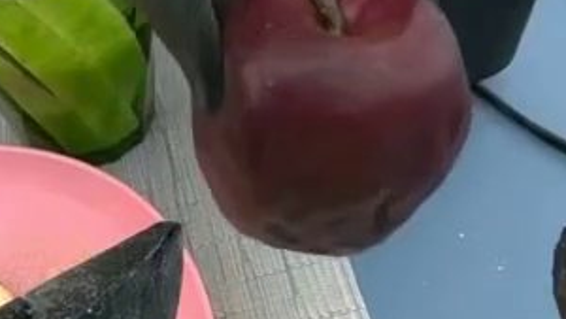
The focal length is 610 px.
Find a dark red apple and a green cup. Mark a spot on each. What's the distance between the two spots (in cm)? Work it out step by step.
Dark red apple: at (329, 142), depth: about 11.8 cm
Green cup: at (51, 40), depth: about 20.7 cm
Gap in the image plane: about 9.7 cm
Depth gap = 20.7 - 11.8 = 8.9 cm
Straight-line distance = sqrt(gap in the image plane^2 + depth gap^2) = sqrt(9.7^2 + 8.9^2) = 13.2 cm
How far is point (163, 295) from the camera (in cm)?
9.4
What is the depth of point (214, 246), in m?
0.260
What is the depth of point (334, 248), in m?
0.138
